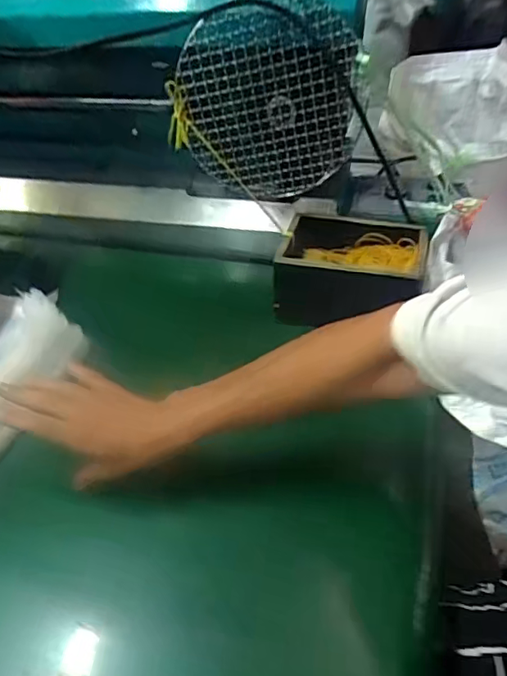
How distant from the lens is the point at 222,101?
1.993ft

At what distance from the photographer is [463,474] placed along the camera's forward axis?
0.75 m

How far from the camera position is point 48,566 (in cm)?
44.6

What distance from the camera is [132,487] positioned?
1.679ft

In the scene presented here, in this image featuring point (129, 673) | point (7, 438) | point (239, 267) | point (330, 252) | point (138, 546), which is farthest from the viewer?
point (239, 267)

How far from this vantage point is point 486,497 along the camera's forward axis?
0.69 meters

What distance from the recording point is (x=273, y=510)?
0.48 metres

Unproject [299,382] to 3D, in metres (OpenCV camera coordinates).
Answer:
(0.037, 0.037, 0.432)

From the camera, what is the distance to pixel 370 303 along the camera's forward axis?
647 millimetres

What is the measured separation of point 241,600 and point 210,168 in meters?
0.50

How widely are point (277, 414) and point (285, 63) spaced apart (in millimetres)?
369

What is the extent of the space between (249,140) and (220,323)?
0.854ft

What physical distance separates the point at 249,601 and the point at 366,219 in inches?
19.18

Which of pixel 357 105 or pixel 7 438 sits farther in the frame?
pixel 357 105

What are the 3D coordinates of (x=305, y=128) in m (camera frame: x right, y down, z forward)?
(0.058, -0.234, 0.620)

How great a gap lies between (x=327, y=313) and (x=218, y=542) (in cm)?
32.5

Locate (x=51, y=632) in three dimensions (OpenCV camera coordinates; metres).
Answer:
(-0.168, 0.244, 0.408)

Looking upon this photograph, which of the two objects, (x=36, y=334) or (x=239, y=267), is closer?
(x=36, y=334)

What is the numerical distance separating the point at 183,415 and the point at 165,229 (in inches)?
16.34

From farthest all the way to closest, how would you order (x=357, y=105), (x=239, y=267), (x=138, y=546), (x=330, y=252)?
1. (x=239, y=267)
2. (x=330, y=252)
3. (x=357, y=105)
4. (x=138, y=546)

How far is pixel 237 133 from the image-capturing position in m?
0.63

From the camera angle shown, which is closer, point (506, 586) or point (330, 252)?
point (506, 586)

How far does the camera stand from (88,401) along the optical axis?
484mm
